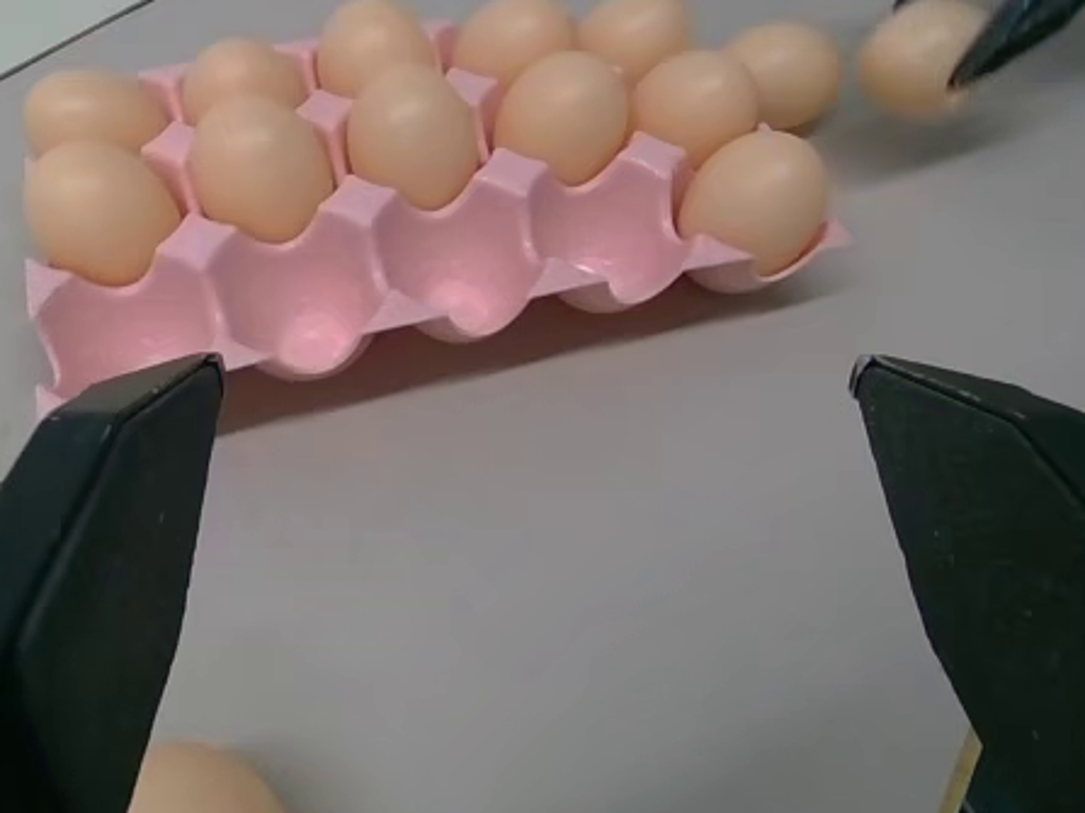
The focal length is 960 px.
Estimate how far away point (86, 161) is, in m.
0.258
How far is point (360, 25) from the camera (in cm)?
30.4
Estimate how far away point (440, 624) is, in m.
0.221
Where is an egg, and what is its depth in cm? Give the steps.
Position in the image: (100, 212)
Opposite edges: (25, 183), (163, 238)
Size in pixels = √((163 − 25)² + (238 − 183)²) = 149 px
Actual size ≈ 3.9 cm
Depth = focal length × actual size ÷ size in pixels = 960 × 3.9 ÷ 149 = 25.1 cm
